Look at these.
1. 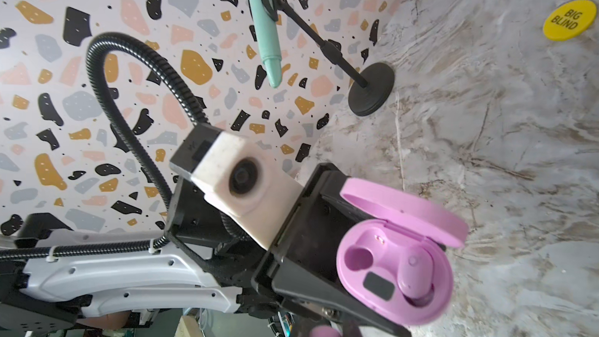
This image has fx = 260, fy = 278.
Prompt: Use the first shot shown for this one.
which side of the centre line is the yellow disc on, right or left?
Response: right

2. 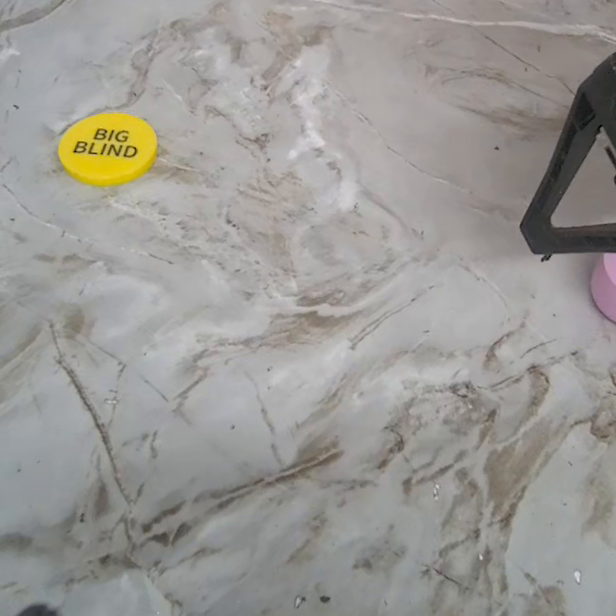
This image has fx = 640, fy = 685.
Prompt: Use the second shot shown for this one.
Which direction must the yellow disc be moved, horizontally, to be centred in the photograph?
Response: right

